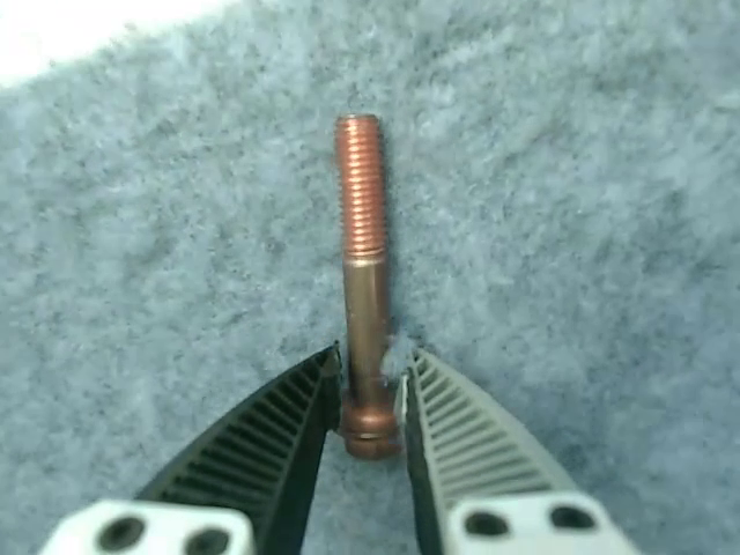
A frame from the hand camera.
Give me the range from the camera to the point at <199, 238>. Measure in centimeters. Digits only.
11.8
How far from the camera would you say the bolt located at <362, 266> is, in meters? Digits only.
0.107
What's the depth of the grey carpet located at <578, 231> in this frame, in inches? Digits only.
4.4
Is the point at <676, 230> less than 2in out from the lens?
no
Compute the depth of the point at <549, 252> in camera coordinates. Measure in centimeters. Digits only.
11.4
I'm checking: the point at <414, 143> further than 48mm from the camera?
yes
